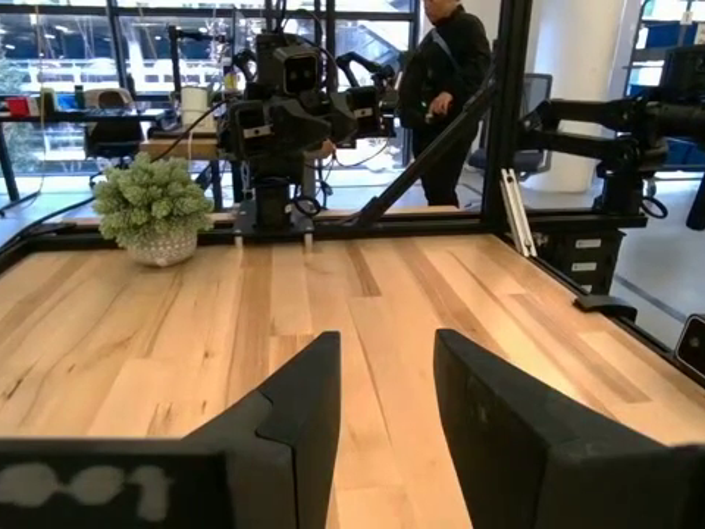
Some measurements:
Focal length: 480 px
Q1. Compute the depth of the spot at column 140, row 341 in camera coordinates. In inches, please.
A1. 18.3 in.

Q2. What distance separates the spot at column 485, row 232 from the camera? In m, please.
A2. 0.806 m.

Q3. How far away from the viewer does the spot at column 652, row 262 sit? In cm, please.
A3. 321.9 cm.

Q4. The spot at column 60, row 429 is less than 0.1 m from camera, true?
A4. No.

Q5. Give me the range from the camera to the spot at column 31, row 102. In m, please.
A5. 3.705 m.

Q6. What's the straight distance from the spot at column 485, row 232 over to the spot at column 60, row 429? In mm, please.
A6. 661 mm.

